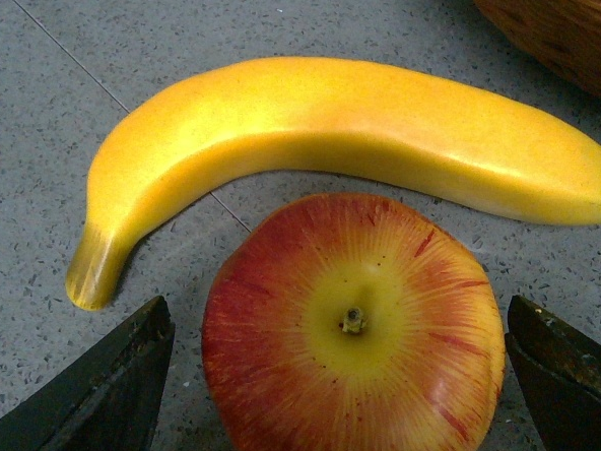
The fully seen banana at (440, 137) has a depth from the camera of 12.9 centimetres.
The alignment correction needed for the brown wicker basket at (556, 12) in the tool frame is 7.9 centimetres right and 6.1 centimetres up.
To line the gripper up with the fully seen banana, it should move 3.8 centimetres right and 2.7 centimetres up.
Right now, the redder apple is 2.2 centimetres from the gripper tips.
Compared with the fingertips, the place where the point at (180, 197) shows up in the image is higher.
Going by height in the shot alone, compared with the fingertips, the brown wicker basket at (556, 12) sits higher.
